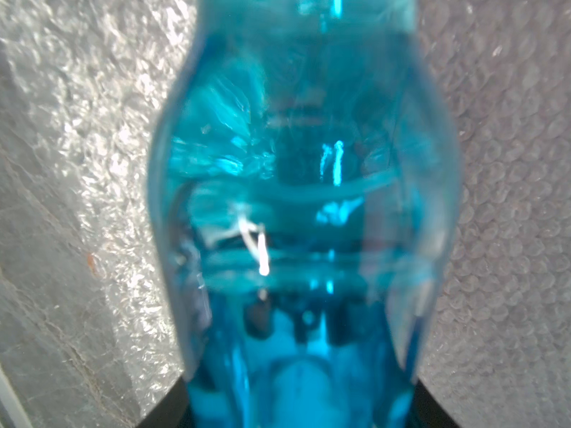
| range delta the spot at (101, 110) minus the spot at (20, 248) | -2.0 cm. |
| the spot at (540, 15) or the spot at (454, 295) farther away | The spot at (454, 295). |
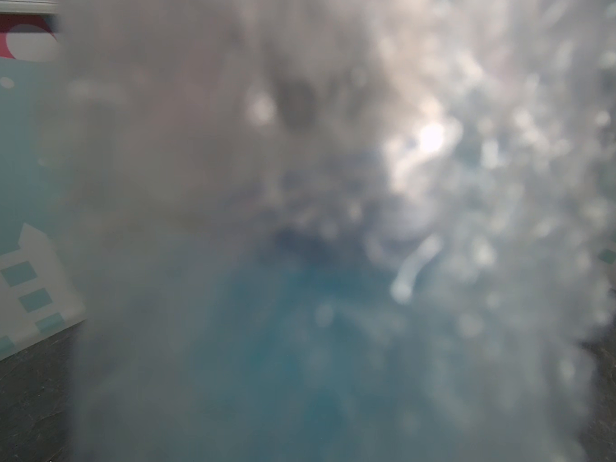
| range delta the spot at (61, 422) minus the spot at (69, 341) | -9.1 cm. |
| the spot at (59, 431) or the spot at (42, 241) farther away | The spot at (42, 241). |
